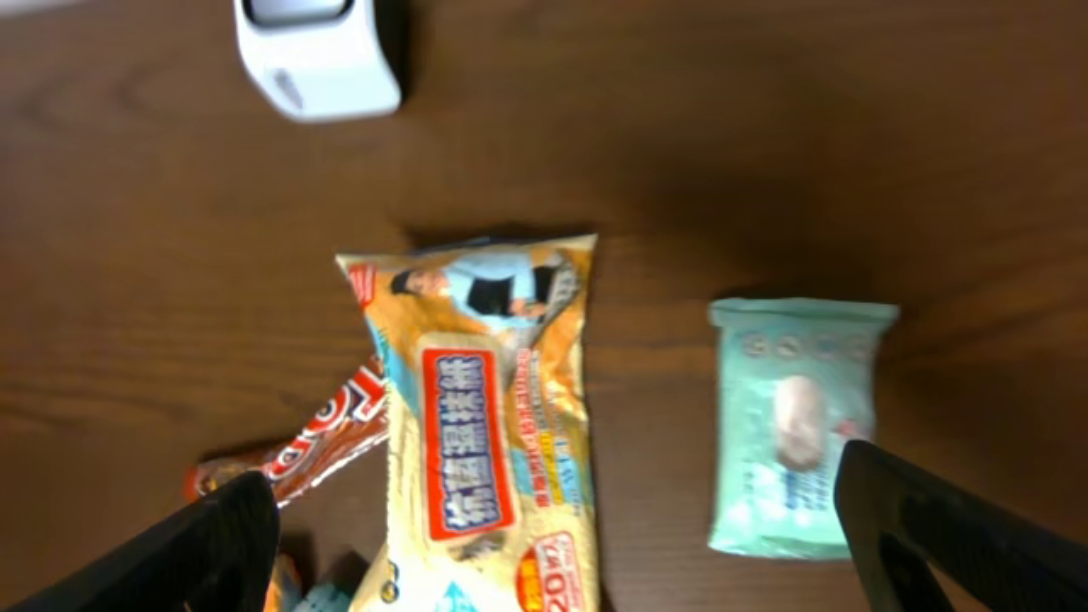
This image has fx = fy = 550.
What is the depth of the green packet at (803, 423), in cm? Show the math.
True span ≈ 12.3 cm
Edge pixels: (803, 300), (803, 558)
Apparent span = 558 - 300 = 258 px
Distance from the camera = focal length * true span / apparent span = 550 * 12.3 / 258 = 26.2 cm
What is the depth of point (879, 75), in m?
0.32
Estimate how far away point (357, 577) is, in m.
0.30
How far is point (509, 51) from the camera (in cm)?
36.1
